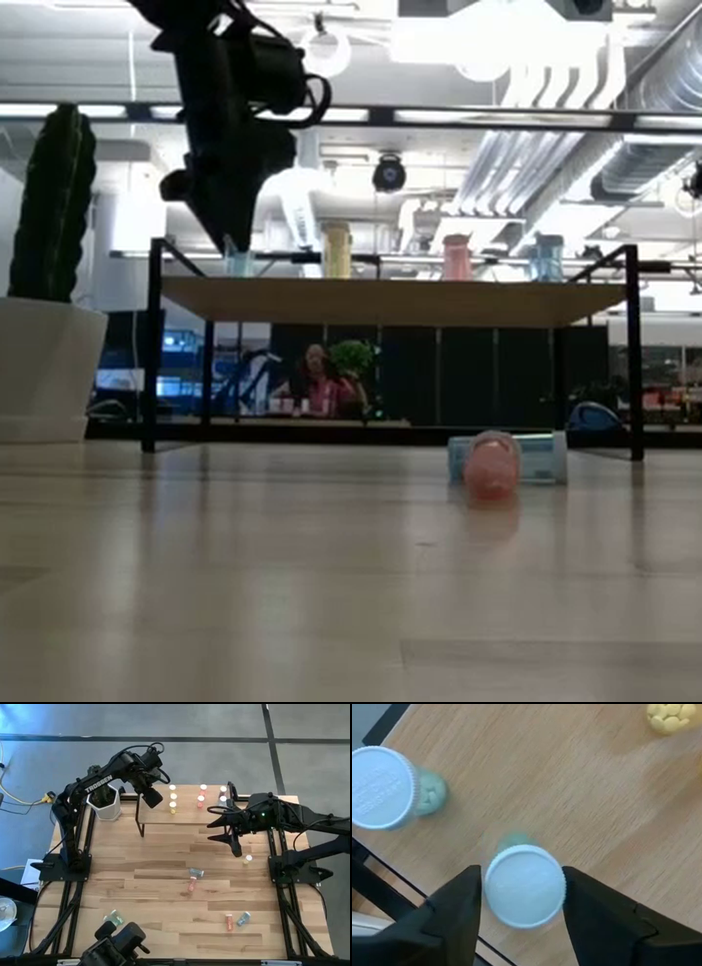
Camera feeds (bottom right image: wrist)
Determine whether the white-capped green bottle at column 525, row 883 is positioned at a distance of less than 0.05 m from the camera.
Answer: no
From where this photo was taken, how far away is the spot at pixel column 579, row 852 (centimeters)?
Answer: 15.4 cm
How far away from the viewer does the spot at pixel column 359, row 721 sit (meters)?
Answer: 0.986 m
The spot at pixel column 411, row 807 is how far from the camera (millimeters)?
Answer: 86 mm
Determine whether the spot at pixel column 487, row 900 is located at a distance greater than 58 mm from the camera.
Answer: yes
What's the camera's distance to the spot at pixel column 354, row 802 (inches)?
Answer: 3.3 in
